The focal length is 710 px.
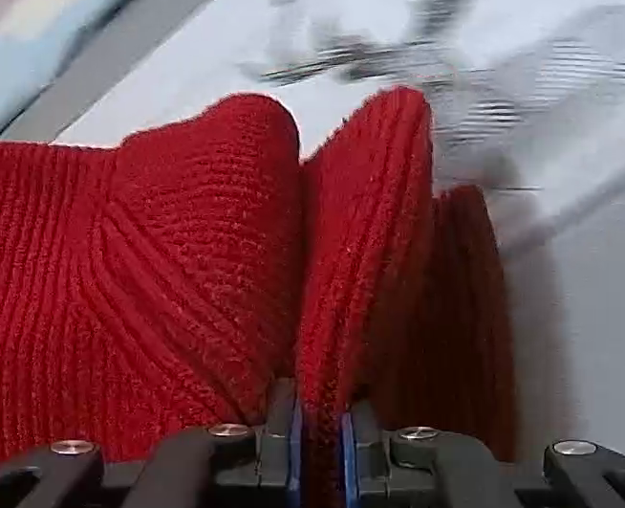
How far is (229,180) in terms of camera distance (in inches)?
6.92

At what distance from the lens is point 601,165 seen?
246 mm

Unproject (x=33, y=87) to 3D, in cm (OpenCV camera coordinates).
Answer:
(-26.8, -15.8, 63.8)

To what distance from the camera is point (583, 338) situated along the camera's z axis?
223mm

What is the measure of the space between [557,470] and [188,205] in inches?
4.53

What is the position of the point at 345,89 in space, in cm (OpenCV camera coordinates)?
(1.6, -8.3, 35.4)

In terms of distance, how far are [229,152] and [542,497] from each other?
0.12 m

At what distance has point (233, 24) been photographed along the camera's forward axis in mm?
457

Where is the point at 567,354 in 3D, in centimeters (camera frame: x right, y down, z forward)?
(8.4, 3.3, 22.4)

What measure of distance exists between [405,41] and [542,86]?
8.9cm

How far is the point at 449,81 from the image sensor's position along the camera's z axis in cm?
31.1

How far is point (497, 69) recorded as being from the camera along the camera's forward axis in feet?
0.97

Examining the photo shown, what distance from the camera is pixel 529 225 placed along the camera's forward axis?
10.04 inches

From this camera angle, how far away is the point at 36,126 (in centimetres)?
60.1

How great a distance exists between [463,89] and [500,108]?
0.02m

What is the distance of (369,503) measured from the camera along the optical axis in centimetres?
9.4
